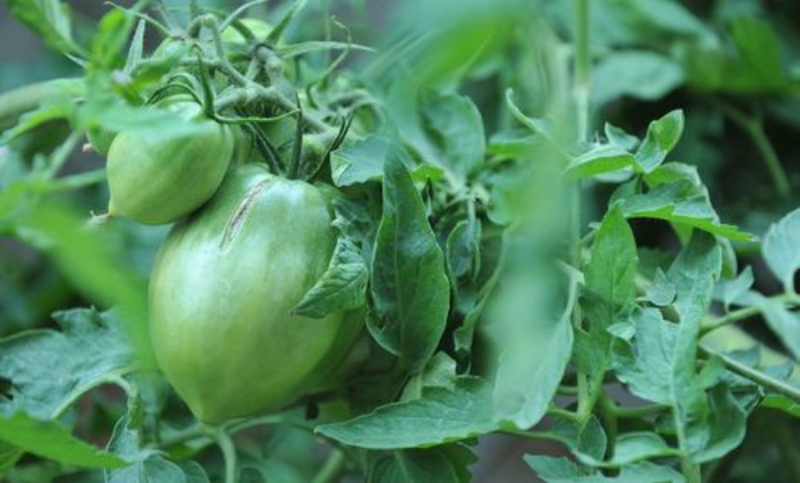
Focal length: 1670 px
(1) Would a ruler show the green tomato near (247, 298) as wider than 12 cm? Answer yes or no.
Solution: no
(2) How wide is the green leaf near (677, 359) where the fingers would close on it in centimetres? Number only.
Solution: 3.3
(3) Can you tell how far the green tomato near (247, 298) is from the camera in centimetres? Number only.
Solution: 57.3
